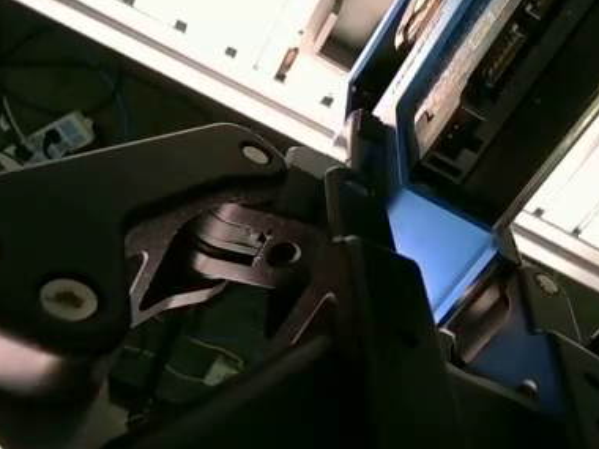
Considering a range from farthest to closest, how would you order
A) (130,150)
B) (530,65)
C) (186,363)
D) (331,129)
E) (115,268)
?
(186,363)
(331,129)
(530,65)
(130,150)
(115,268)

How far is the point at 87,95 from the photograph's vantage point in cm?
140.4

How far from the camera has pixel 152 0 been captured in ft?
1.494

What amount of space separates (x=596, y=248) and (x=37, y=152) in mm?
1297

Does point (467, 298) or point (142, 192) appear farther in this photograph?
point (467, 298)

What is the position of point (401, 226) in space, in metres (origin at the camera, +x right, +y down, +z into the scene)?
(0.022, 0.000, 0.133)

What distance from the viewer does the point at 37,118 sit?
4.733 ft

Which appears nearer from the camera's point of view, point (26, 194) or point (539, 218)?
point (26, 194)

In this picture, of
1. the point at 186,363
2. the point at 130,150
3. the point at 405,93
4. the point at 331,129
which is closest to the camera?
the point at 130,150

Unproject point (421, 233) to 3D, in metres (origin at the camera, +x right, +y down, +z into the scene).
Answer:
(0.026, 0.002, 0.133)

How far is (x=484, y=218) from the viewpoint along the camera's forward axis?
0.439ft

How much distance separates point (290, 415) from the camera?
0.244 feet

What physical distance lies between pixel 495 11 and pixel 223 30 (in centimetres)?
36.3

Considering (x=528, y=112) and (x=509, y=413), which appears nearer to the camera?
(x=509, y=413)

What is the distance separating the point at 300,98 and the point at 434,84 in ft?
1.123

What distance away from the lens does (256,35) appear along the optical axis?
460 mm

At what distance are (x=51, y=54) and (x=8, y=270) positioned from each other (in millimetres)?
1433

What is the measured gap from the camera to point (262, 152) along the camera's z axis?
0.115 m

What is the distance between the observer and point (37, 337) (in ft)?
0.219

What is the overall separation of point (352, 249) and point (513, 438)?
0.116 feet

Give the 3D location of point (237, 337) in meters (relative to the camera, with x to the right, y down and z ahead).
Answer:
(-0.163, 0.304, 1.699)

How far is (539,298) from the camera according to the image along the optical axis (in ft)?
0.388
